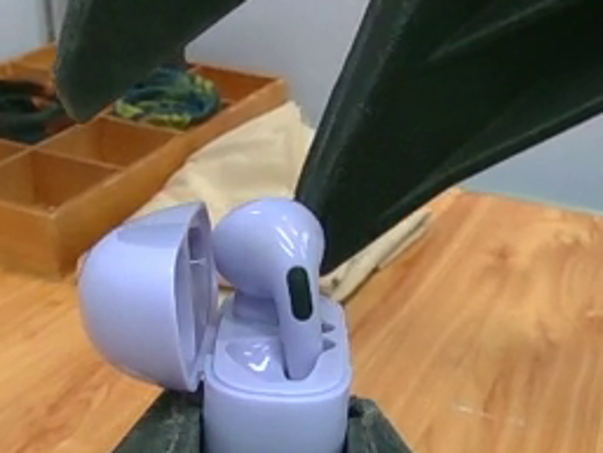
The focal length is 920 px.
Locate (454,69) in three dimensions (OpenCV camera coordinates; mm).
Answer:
(24, -24, 145)

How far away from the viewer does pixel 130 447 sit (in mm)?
112

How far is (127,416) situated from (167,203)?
0.225 metres

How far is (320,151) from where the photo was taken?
0.140 m

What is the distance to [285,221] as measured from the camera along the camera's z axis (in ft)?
0.425

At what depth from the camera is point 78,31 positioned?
188 mm

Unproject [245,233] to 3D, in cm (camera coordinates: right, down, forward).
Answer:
(-0.8, 0.1, 13.1)

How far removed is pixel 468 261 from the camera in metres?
0.648

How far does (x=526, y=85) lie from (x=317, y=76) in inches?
28.54

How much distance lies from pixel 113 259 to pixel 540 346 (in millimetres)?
468

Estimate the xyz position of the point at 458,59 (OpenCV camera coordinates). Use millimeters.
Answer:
(24, -26, 145)

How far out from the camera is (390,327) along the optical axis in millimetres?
568

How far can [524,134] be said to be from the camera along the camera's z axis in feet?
0.520

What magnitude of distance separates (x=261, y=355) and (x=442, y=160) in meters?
0.051

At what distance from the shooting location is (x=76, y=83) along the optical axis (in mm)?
192

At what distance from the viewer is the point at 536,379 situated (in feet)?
1.711

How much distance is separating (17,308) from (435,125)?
1.555ft

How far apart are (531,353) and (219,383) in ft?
1.492
